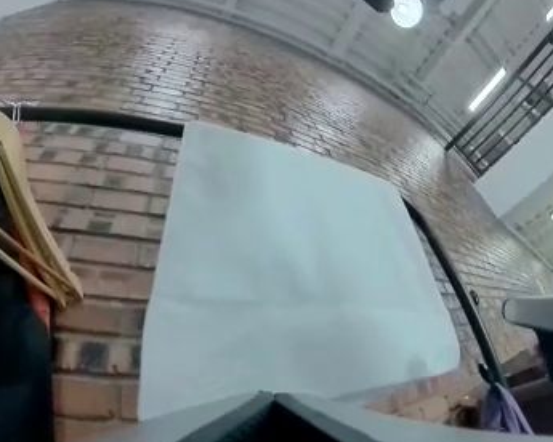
[INFO] viewer distance to pixel 101,426: 20 cm
[INFO] farther from camera (pixel 330,100 vs pixel 391,122): pixel 391,122
[INFO] pixel 449,114 distance from lens: 467 cm
[INFO] closest between pixel 473,124 and pixel 452,285: pixel 452,285
